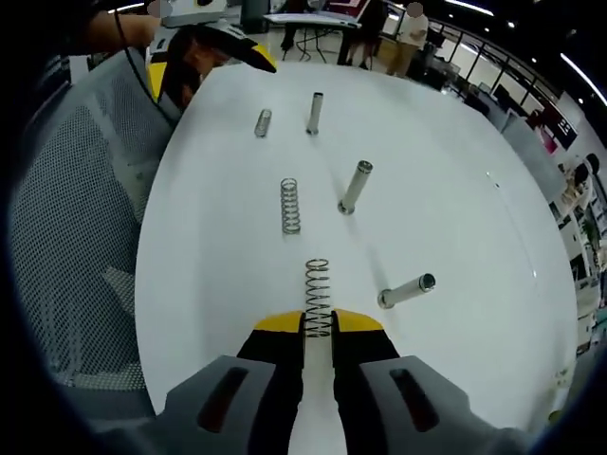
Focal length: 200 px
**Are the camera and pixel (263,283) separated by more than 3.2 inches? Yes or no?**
yes

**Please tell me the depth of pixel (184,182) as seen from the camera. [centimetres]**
Its depth is about 18.5 centimetres.

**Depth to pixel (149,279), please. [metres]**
About 0.130 metres.

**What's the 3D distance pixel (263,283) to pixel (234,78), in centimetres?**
approx 45.2 centimetres

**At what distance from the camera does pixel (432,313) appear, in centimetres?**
It's roughly 14.9 centimetres from the lens.

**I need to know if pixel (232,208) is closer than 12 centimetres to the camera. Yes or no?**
no

